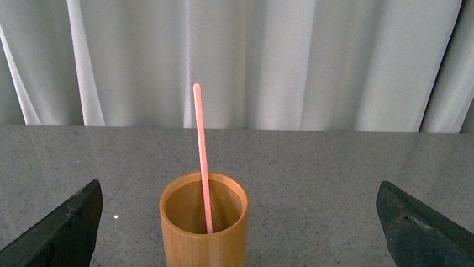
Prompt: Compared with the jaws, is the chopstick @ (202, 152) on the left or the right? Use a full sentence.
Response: Horizontally, the chopstick @ (202, 152) is offset from the gripper to the left.

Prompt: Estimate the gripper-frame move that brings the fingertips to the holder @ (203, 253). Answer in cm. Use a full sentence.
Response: Measured from the fingertips in gripper coordinates, the holder @ (203, 253) lies 1.0 cm left, 17.4 cm down and 11.0 cm forward.

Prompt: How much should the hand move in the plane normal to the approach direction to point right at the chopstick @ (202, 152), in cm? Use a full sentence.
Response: The in-plane displacement from the gripper axis to the chopstick @ (202, 152) amounts to 1.1 cm left and 12.8 cm down.

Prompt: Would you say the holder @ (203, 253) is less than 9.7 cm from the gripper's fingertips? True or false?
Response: False.

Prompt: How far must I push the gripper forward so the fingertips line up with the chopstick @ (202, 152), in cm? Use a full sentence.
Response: Depth-wise, along the approach, the chopstick @ (202, 152) lies in front of the fingers by 19.2 cm.

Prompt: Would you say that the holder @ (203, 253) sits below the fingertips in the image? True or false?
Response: True.

